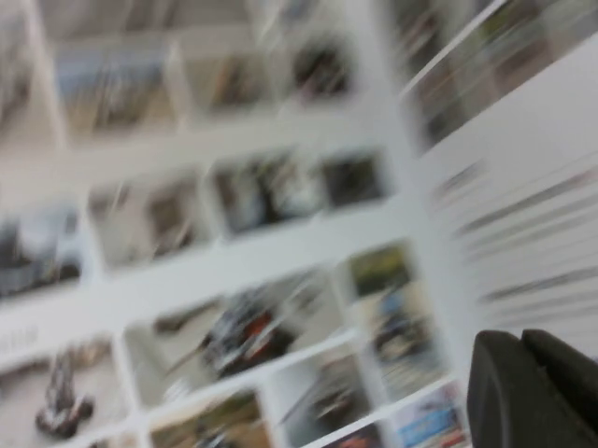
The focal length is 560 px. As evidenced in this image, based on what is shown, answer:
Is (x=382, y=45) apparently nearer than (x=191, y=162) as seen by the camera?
No

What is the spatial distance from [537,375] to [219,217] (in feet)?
0.467

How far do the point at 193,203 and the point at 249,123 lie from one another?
46 mm

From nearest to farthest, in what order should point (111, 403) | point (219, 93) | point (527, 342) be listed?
point (527, 342) < point (111, 403) < point (219, 93)

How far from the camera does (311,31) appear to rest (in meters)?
0.270

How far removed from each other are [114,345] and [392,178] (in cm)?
14.5

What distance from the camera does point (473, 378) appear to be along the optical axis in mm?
114

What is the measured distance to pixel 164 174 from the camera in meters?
0.213

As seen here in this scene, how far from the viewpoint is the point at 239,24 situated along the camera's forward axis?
25.1 cm

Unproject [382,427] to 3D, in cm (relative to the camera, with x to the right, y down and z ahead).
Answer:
(3.3, 7.6, 21.8)

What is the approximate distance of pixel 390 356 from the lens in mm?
229

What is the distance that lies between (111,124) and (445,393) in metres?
0.171

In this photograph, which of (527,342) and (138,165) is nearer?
(527,342)

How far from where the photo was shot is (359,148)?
258 mm

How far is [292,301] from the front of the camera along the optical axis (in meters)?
0.214

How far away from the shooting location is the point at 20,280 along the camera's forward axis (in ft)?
0.618

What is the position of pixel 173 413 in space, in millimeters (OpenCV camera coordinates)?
(-41, 61, 192)

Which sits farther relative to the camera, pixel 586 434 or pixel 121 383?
pixel 121 383

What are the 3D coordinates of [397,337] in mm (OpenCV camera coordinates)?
(42, 44, 233)

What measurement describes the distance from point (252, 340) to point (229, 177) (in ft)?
0.208

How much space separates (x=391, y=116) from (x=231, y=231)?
11.4 cm

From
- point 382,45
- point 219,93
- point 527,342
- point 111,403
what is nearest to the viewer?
point 527,342

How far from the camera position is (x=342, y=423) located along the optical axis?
21.1 cm
